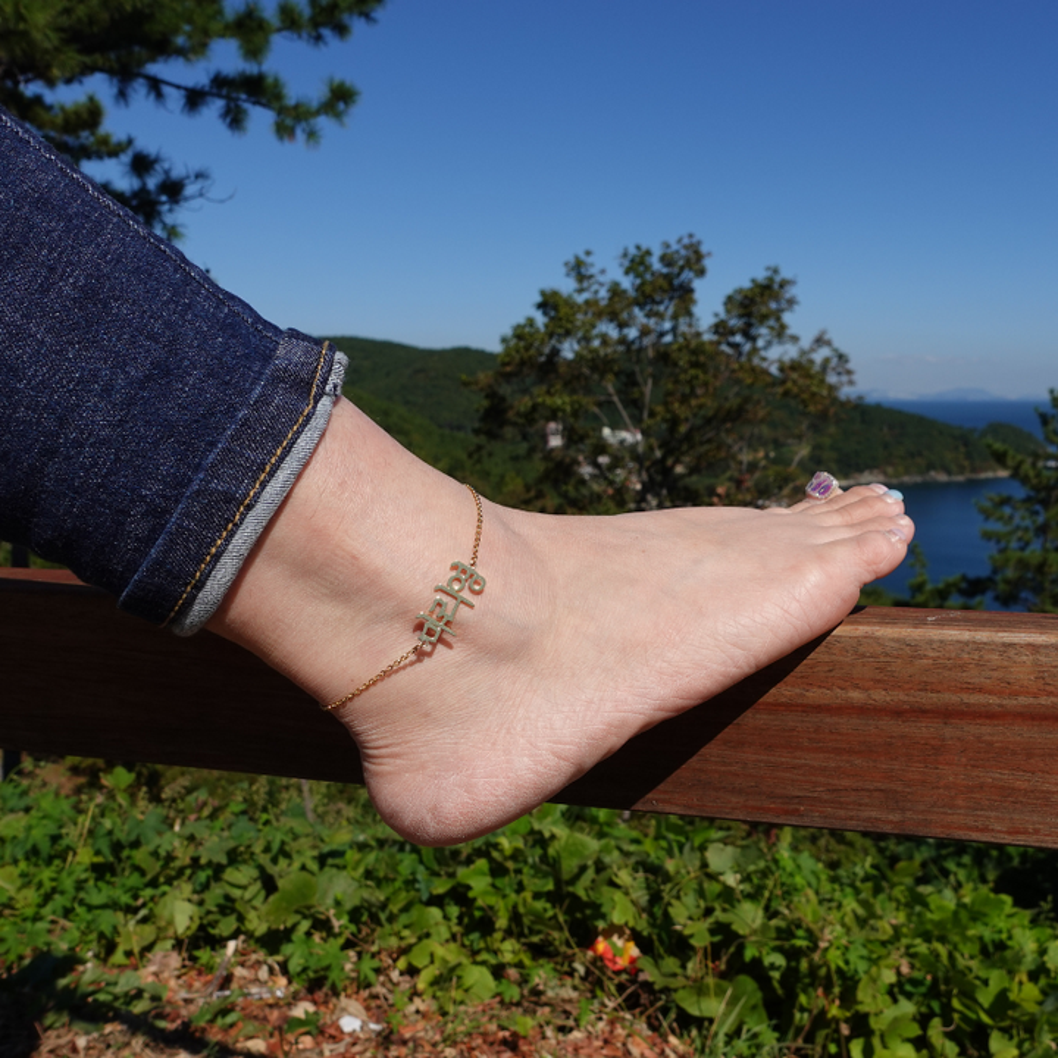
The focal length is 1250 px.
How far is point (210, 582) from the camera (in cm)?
43.7
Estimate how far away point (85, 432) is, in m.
0.419
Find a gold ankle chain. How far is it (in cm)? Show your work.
Location: (435, 612)
Opposite edges: (326, 711), (482, 515)
Size in the image = sqrt((482 - 326)**2 + (711 - 515)**2) = 251 px
Physical size ~ 9.7 cm
Depth = focal length * physical size / size in the image = 1250 * 9.7 / 251 = 48.3 cm
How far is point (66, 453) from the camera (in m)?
0.420
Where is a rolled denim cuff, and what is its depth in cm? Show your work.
Location: (257, 512)
Opposite edges: (184, 635), (346, 362)
Size in the image = sqrt((346 - 184)**2 + (635 - 362)**2) = 317 px
Physical size ~ 11.1 cm
Depth = focal length * physical size / size in the image = 1250 * 11.1 / 317 = 43.8 cm
